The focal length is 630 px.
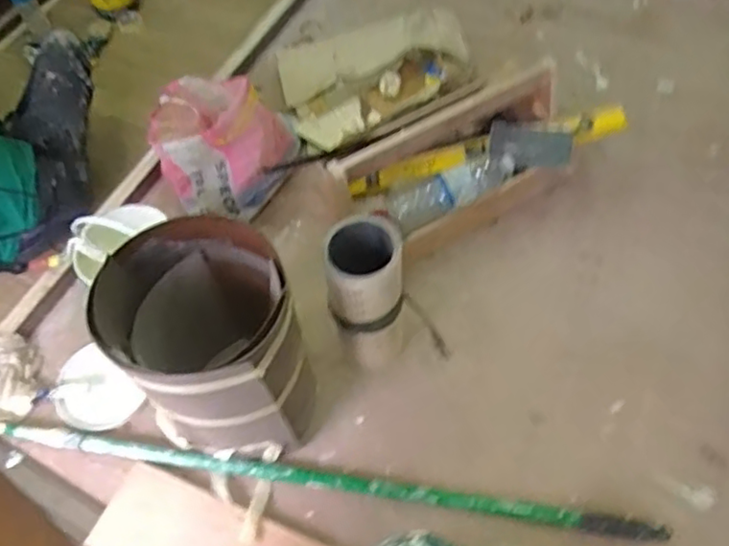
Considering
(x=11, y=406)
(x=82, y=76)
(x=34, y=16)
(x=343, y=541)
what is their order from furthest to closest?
(x=34, y=16), (x=82, y=76), (x=11, y=406), (x=343, y=541)

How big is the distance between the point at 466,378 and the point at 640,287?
390mm

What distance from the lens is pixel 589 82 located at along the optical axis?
4.983ft

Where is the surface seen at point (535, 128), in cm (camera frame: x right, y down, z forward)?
(34.6, -29.2, 128.0)

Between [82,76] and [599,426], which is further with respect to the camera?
[82,76]

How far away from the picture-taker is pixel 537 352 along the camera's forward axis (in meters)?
1.140

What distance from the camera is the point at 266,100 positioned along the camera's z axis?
165.7 cm

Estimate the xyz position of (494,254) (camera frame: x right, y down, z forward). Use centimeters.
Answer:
(25.7, -3.7, 125.1)

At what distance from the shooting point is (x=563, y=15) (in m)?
1.660

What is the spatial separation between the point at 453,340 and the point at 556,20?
3.234 feet

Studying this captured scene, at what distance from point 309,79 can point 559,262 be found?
32.78 inches

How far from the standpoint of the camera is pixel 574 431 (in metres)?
1.086

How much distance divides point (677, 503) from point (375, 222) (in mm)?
656

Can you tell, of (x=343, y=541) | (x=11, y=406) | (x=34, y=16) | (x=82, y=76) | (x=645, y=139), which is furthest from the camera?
(x=34, y=16)

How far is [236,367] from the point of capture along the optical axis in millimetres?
773

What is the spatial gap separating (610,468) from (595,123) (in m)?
0.681

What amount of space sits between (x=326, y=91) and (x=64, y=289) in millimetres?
746

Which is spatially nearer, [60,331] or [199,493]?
[199,493]

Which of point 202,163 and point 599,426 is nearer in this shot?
point 599,426

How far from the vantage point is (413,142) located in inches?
48.21

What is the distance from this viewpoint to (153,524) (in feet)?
3.365

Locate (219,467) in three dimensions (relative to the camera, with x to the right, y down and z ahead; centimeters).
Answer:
(-24.5, 33.0, 106.9)

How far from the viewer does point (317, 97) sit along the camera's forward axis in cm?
153.0
